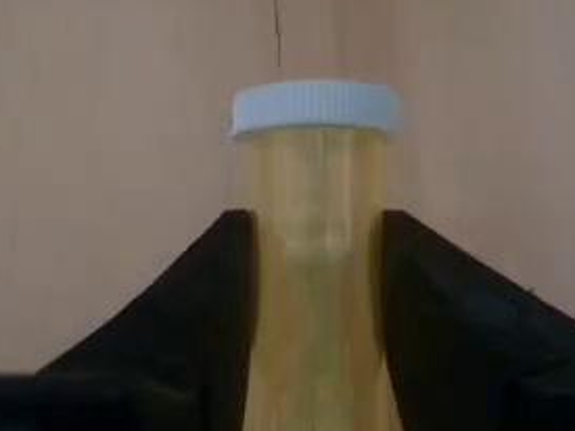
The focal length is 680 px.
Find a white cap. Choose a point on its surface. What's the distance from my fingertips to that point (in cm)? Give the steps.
Where the fingertips would meet: pixel (319, 249), depth ≈ 11.0 cm
White cap: pixel (291, 103), depth ≈ 9.8 cm
Ahead = object depth - fingertip depth = 9.8 - 11.0 = -1.2 cm
Right of the fingertips ≈ -0.5 cm
Down from the fingertips ≈ -2.3 cm
Distance = √(ahead² + right² + down²) = √((-1.2)² + (-0.5)² + (-2.3)²) = 2.6 cm
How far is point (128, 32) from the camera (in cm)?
17.0
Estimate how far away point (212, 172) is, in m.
0.16
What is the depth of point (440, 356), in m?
0.08
